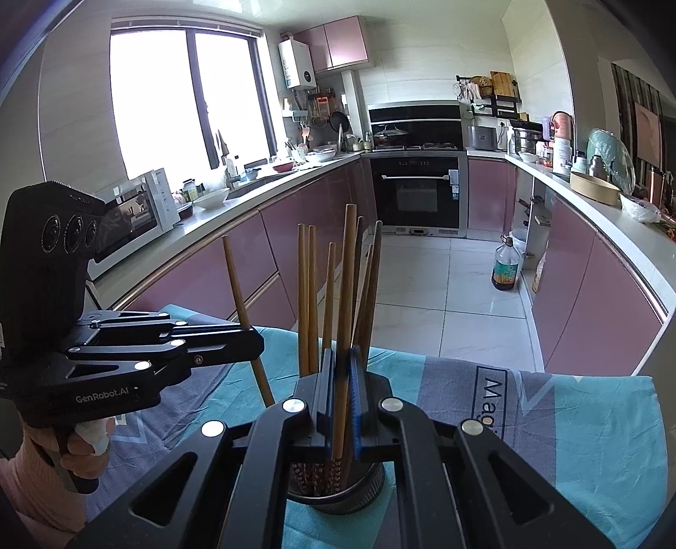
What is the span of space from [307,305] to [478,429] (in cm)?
11.5

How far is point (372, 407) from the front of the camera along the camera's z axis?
7.9 centimetres

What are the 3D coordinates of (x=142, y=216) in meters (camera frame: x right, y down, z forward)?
(-0.686, -0.264, 0.681)

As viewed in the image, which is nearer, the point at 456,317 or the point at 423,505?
the point at 423,505

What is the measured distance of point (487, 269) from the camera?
1.639m

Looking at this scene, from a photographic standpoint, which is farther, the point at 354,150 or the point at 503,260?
the point at 354,150

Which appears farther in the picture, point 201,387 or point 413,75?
point 413,75

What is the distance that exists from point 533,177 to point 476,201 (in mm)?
786

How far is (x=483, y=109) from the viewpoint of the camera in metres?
1.669

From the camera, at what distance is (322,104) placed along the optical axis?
6.811 ft

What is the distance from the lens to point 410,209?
211.4 cm

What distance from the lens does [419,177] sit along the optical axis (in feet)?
6.196

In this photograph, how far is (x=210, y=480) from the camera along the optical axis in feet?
0.150

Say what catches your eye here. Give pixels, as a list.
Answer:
- single light chopstick (347, 270)

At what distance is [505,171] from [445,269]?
0.969 meters

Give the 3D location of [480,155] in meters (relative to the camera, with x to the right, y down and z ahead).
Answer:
(1.076, -1.050, 1.577)

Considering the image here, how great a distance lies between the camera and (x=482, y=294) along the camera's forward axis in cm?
143.6

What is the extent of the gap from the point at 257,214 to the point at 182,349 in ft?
3.327
